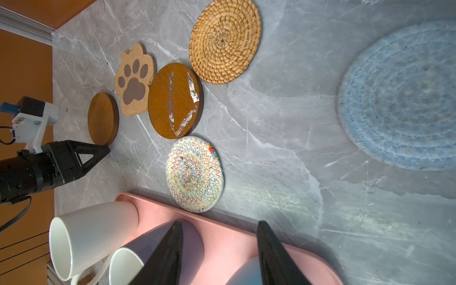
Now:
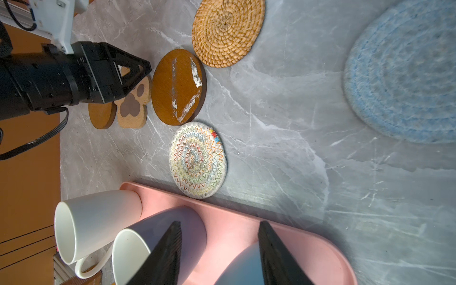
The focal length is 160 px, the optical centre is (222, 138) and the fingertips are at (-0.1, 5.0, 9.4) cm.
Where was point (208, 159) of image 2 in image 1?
[206, 174]
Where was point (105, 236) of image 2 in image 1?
[102, 250]
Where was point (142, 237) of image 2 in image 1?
[139, 256]
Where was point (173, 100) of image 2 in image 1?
[170, 114]
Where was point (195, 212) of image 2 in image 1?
[192, 226]
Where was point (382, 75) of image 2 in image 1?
[374, 102]
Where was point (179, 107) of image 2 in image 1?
[176, 121]
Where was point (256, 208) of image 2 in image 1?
[252, 223]
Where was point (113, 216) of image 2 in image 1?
[109, 230]
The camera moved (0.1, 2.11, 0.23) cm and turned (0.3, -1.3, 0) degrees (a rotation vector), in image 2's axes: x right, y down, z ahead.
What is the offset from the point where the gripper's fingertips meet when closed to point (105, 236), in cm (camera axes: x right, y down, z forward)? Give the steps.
Match in image 1: (102, 250)
Lens distortion: small
Without the rotation = (102, 250) rotated by (-0.3, 1.3, 0) degrees = (107, 249)
Parallax in y = 249 − 236 = 13 px
Pixels from centre = 249 − 138 = 111 px
Depth = (focal length × move down − pixels from centre × move ahead) / parallax = (160 × 2.11 − 111 × 0.23) / 13 = (337.6 − 25.53) / 13 = 312.07 / 13 = 24.0 cm
Right of the camera ≈ -17.5 cm
Down from the camera ≈ 13.8 cm
Offset = (right, down, depth) − fingertips = (-17.5, 13.8, 24.0) − (-0.1, 5.0, 9.4) = (-17.4, 8.8, 14.6) cm
Would closing now pinch that exact spot? no
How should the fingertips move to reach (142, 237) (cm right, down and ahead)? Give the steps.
Match in image 1: (139, 256)
Lens distortion: small
Without the rotation = (139, 256) rotated by (-0.3, 1.3, 0) degrees = (143, 256)
Parallax in y = 256 − 237 = 19 px
Pixels from centre = 256 − 138 = 118 px
Depth = (focal length × move down − pixels from centre × move ahead) / parallax = (160 × 2.11 − 118 × 0.23) / 19 = (337.6 − 27.14) / 19 = 310.46 / 19 = 16.3 cm
Right of the camera ≈ -8.2 cm
Down from the camera ≈ 9.4 cm
Offset = (right, down, depth) − fingertips = (-8.2, 9.4, 16.3) − (-0.1, 5.0, 9.4) = (-8.1, 4.4, 6.9) cm
Would closing now pinch that exact spot? no
